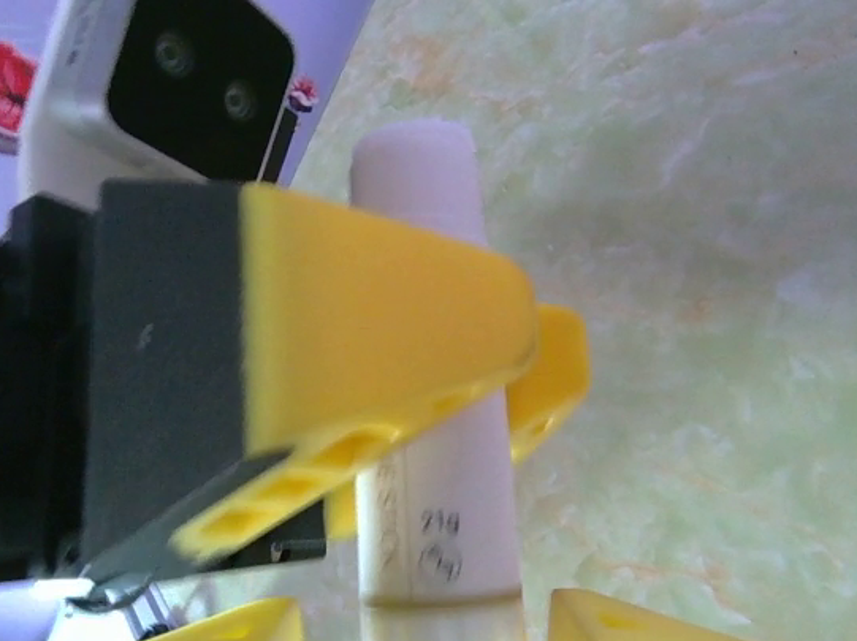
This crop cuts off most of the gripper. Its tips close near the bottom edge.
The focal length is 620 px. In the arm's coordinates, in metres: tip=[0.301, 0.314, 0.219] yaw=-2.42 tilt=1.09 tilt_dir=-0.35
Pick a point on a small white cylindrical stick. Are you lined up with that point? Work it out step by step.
Small white cylindrical stick: pixel (433, 477)
Where the gripper would land, going straight down: (424, 622)
Gap right in the picture ≈ 0.012 m
Gap up in the picture ≈ 0.018 m
Picture right, in the arm's axes = (cos(yaw), sin(yaw)) = (cos(-2.42), sin(-2.42)) = (-0.751, -0.661)
Picture up, in the arm's axes = (-sin(yaw), cos(yaw)) = (0.661, -0.751)
Move = gap right × picture right + gap up × picture up = 0.012 × (-0.751, -0.661) + 0.018 × (0.661, -0.751) = (0.003, -0.021) m
Goal = tip + move = (0.301, 0.314) + (0.003, -0.021) = (0.304, 0.293) m
Length of the move = √(0.003² + (-0.021)²) = 0.021 m
Lined up (within 0.02 m)? 0.021 ≥ 0.02, so no
